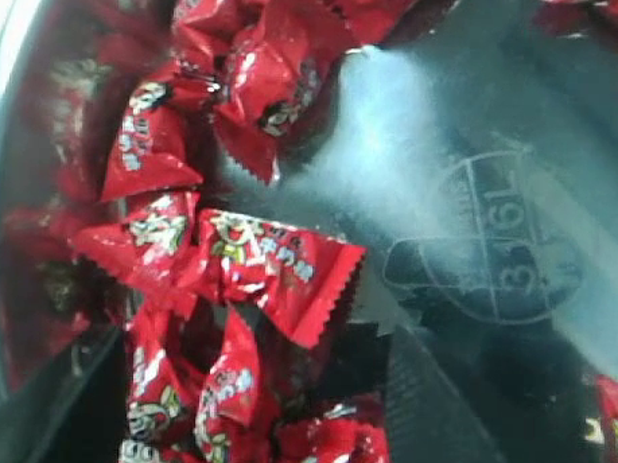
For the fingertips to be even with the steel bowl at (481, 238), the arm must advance 3.4 centimetres.
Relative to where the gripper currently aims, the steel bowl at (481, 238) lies 5.0 centimetres right and 1.1 centimetres up.
